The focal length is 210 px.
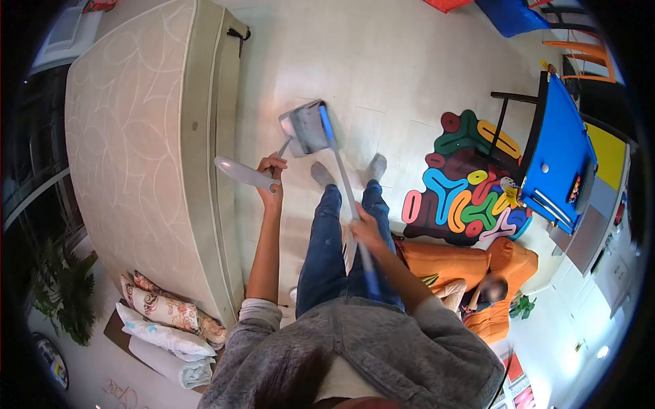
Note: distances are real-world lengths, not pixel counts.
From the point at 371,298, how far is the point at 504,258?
1322 mm

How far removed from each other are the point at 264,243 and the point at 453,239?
1.318 m

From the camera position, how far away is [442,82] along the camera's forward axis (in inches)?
33.01

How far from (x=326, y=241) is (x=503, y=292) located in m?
1.603

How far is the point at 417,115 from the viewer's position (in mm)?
926

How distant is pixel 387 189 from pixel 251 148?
2.542 feet

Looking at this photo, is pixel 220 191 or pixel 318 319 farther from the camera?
pixel 220 191

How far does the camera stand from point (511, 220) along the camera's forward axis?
111.0 centimetres

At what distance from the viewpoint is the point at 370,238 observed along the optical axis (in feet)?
1.587

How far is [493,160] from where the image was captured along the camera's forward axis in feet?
3.007

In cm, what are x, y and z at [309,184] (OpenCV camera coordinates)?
(-7.5, -8.9, 108.8)

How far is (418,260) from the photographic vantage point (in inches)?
41.68

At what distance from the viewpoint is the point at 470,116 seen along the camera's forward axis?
0.871 meters

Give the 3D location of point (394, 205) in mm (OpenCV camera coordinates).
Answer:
(411, 25, 1169)

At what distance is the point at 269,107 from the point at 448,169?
1.023m

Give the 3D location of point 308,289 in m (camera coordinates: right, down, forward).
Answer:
(-0.040, 0.235, 0.520)

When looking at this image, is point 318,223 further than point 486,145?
No

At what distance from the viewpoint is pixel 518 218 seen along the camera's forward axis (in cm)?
110.3

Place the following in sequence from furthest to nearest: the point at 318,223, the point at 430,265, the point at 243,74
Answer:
1. the point at 430,265
2. the point at 243,74
3. the point at 318,223

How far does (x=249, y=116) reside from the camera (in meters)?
0.957

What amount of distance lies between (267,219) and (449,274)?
1.190 metres

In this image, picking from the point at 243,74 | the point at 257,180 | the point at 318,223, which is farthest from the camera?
the point at 243,74
